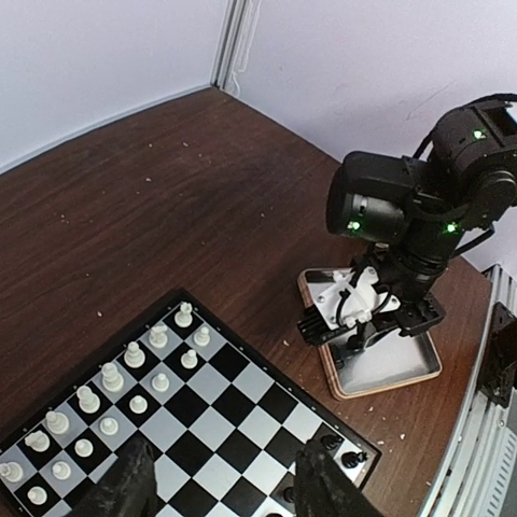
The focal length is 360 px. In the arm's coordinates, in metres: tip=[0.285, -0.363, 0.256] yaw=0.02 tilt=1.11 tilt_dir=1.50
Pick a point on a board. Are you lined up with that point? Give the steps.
Board: at (229, 424)
Where the gripper would land if lowered vertically: (174, 496)
Gap right in the picture ≈ 0.047 m
Gap up in the picture ≈ 0.069 m
Picture right, in the arm's axes = (cos(yaw), sin(yaw)) = (cos(0.02), sin(0.02)) = (1.000, 0.020)
Picture up, in the arm's axes = (-sin(yaw), cos(yaw)) = (-0.020, 1.000)
Move = gap right × picture right + gap up × picture up = 0.047 × (1.000, 0.020) + 0.069 × (-0.020, 1.000) = (0.046, 0.070) m
New position = tip + move = (0.285, -0.363) + (0.046, 0.070) = (0.331, -0.293) m
Distance to move = √(0.046² + 0.070²) = 0.084 m
Lined up (within 0.02 m)? 0.084 ≥ 0.02, so no
